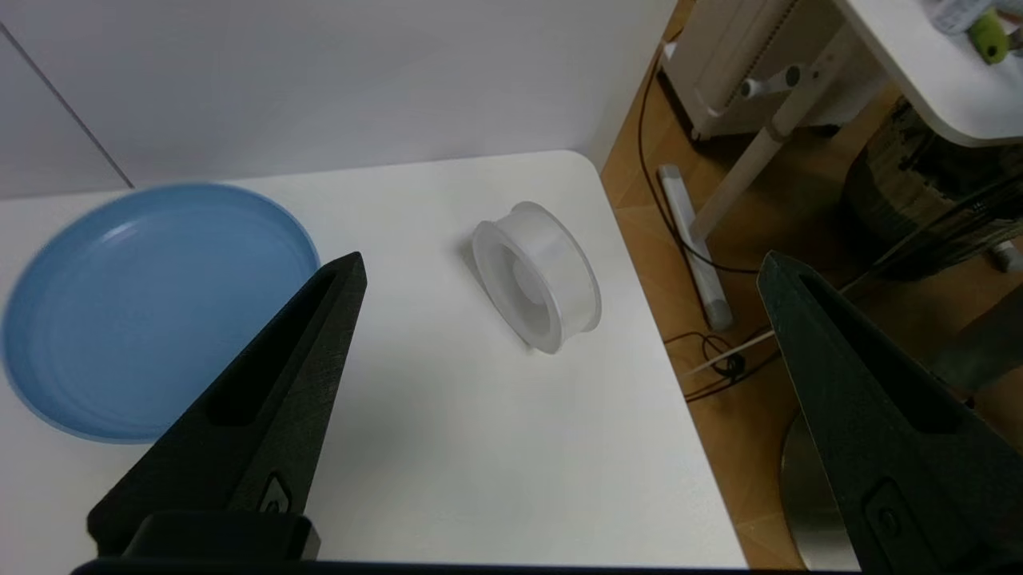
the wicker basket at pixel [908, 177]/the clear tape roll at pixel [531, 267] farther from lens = The wicker basket
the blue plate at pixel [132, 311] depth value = 378 mm
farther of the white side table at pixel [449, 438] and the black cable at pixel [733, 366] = The black cable
